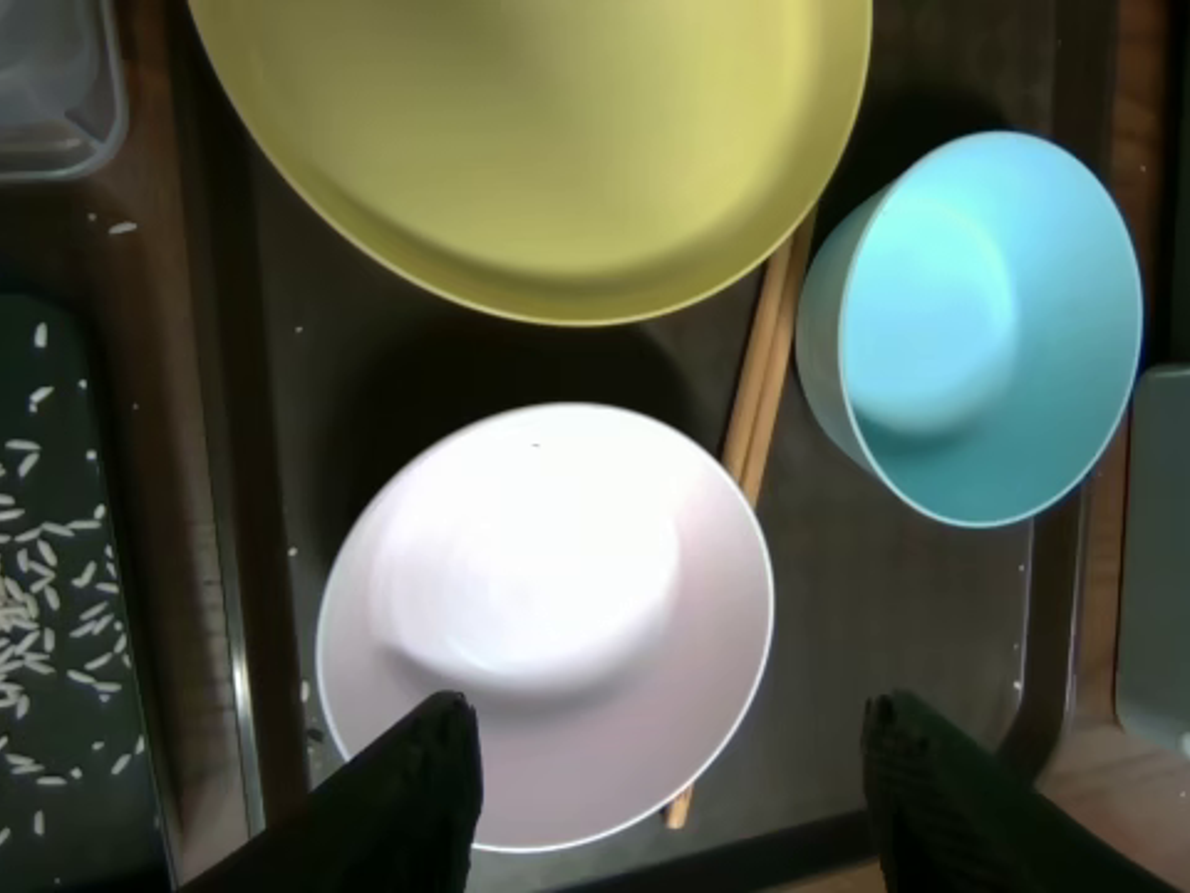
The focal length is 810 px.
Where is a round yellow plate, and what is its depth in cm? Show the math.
Location: (568, 152)
Endpoints: (273, 162), (836, 162)
Size in the image = 836 − 273 = 563 px
Real size ≈ 15.8 cm
Depth = focal length × real size / size in the image = 810 × 15.8 / 563 = 22.7 cm
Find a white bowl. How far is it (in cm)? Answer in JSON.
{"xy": [551, 586], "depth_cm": 24.9}
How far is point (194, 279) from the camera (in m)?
0.204
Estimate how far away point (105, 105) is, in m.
0.187
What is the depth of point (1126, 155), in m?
0.314
